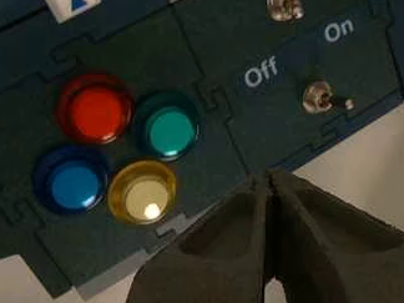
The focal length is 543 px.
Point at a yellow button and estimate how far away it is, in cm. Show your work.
Pixel: (145, 192)
Edges: (107, 192), (175, 192)
Span in pixels = 175 - 107 = 68 px
Real span ≈ 3.1 cm
Distance from the camera = focal length × real span / span in pixels = 543 × 3.1 / 68 = 24.8 cm
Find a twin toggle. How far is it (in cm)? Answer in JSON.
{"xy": [282, 3], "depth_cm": 25.2}
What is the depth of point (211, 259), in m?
0.09
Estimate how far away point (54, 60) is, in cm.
22.3
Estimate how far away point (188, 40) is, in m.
0.24
